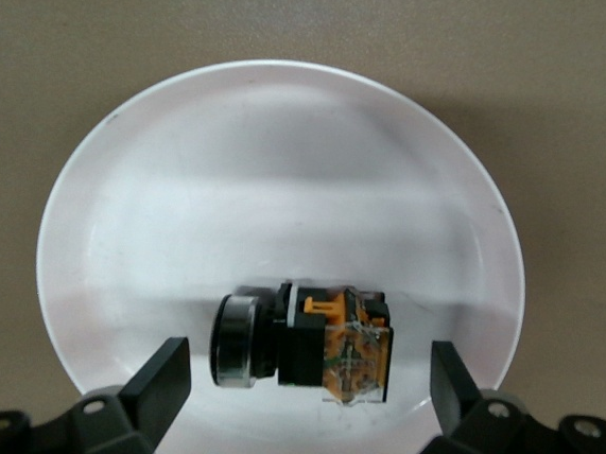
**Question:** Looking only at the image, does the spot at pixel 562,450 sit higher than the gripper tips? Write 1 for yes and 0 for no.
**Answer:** 0

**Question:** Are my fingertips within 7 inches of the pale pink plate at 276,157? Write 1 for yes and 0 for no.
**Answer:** 1

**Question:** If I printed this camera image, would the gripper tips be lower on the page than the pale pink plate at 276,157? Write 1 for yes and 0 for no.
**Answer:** 1

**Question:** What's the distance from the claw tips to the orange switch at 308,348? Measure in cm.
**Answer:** 1.6

